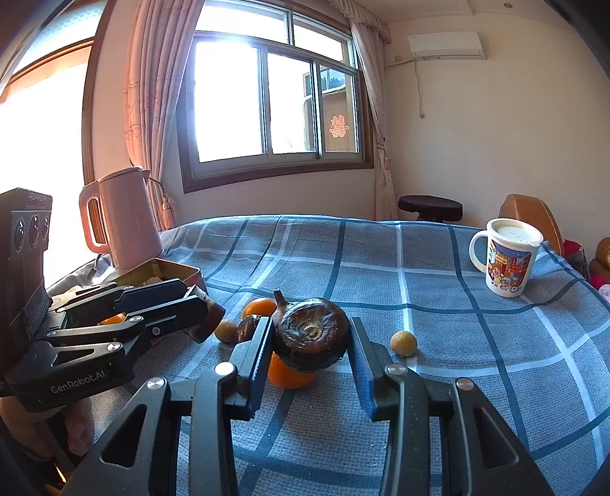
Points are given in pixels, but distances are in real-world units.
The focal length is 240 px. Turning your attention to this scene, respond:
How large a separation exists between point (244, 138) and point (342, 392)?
1.550m

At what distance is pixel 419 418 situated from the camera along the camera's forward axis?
4.7 centimetres

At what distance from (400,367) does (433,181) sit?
2497 millimetres

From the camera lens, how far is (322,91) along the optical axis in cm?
165.2

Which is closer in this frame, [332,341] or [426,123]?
[332,341]

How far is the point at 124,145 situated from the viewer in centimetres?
82.2

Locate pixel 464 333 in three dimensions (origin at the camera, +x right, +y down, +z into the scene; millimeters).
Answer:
(178, 93, 207)

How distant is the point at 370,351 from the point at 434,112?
2.570m

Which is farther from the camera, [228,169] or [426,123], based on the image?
[426,123]

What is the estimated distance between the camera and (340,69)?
5.662 feet

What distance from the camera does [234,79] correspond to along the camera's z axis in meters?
1.203

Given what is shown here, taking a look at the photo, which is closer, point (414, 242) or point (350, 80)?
point (414, 242)

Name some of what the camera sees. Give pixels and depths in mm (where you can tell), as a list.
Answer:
- small yellow fruit [403, 343]: 191 mm
- sliding window [275, 98]

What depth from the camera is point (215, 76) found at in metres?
1.110

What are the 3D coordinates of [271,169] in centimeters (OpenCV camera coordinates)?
(-22.2, -51.3, 147.9)

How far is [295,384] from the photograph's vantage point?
0.159 m

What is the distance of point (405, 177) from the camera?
2300mm

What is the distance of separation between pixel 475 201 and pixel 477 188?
5.33 inches
